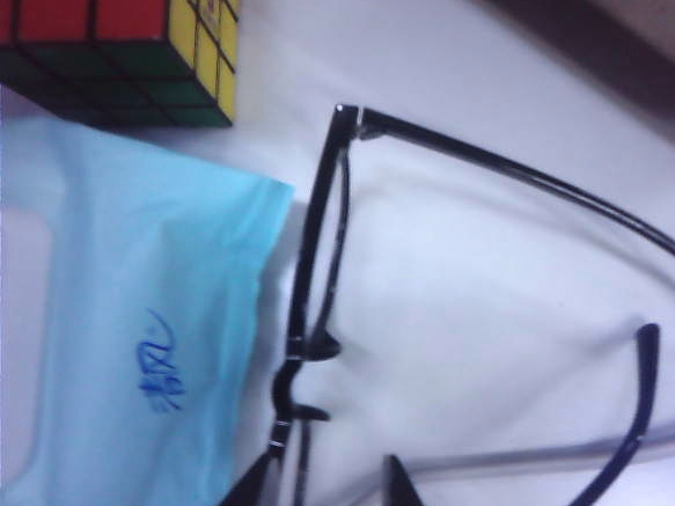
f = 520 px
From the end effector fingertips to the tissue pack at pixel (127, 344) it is 0.070 metres.
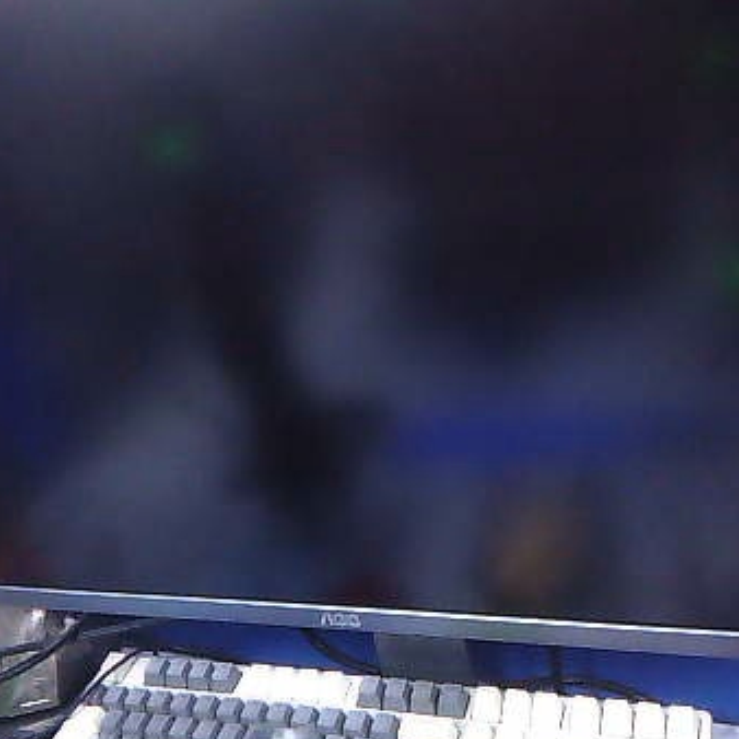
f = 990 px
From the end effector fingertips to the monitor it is 0.362 metres.
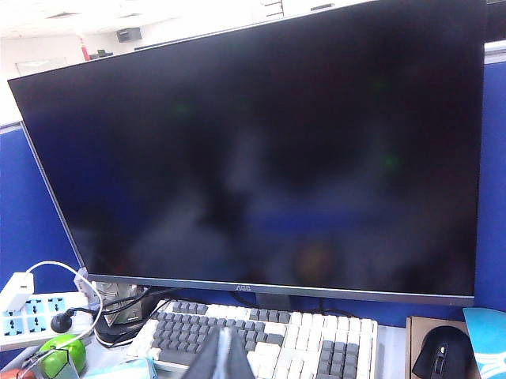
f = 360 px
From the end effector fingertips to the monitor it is 0.362 metres.
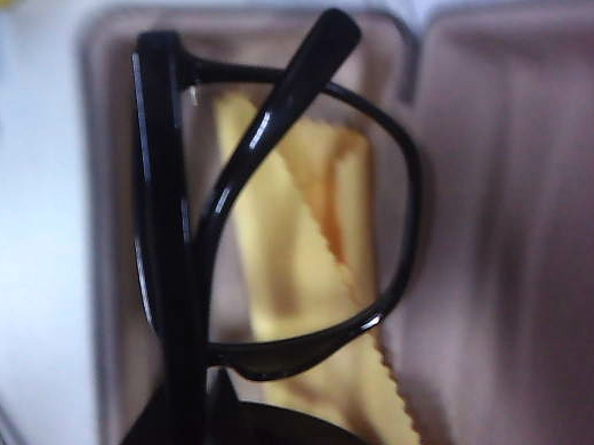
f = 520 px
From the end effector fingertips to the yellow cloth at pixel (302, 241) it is 0.033 metres.
